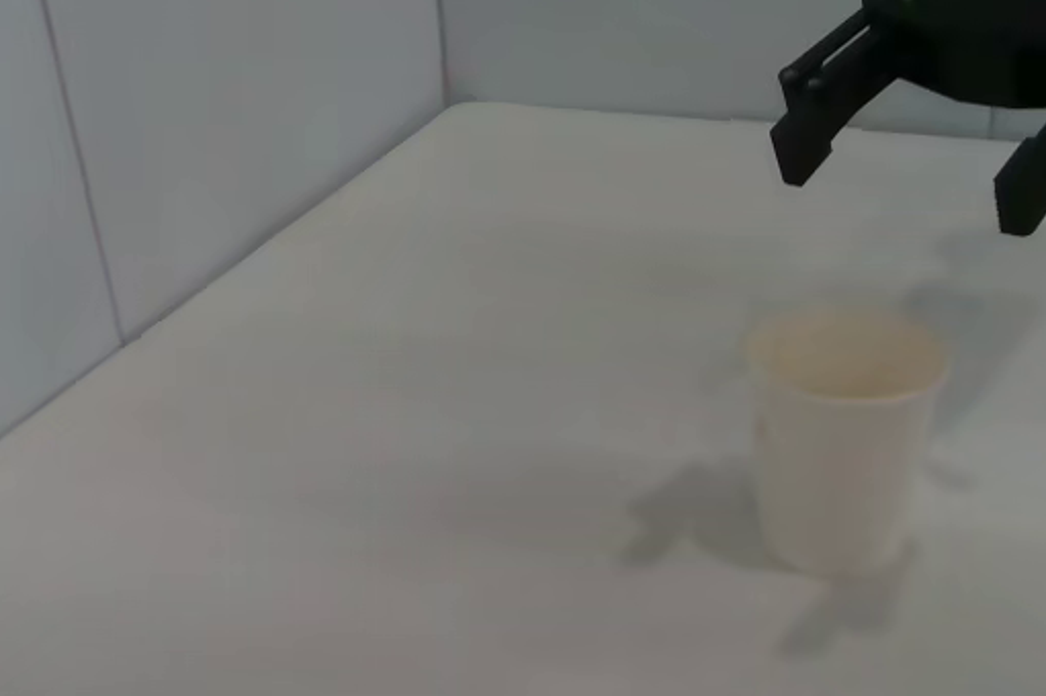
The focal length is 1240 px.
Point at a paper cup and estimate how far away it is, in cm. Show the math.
Position in the image: (844, 439)
Endpoints: (845, 306), (855, 576)
Span in the image = √((855 − 845)² + (576 − 306)²) = 270 px
Physical span ≈ 9.9 cm
Distance = focal length × physical span ÷ span in the image = 1240 × 9.9 ÷ 270 = 45.5 cm
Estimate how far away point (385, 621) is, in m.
0.440
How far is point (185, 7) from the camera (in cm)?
62.9
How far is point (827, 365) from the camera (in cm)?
47.0
